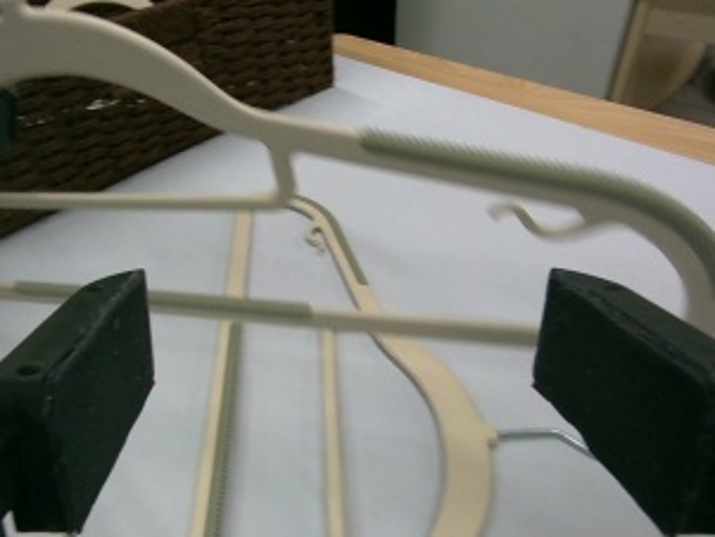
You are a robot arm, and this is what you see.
Which one is deeper in the image, pixel (67, 219) or pixel (43, 310)? pixel (67, 219)
Which one is deeper in the image, pixel (585, 362) or pixel (162, 433)? pixel (162, 433)
Which one is deeper in the image, pixel (146, 526) or pixel (666, 409)? pixel (146, 526)
